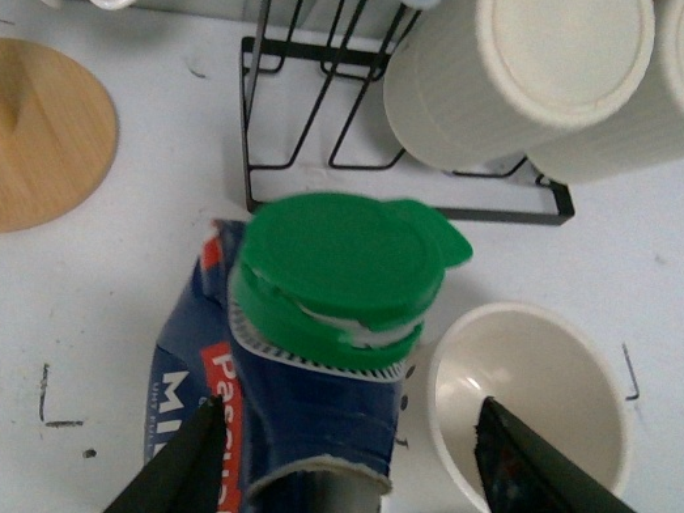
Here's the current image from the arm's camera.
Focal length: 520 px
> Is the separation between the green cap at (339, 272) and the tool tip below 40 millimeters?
yep
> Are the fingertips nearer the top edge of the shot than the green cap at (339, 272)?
nope
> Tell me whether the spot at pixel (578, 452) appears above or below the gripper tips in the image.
below
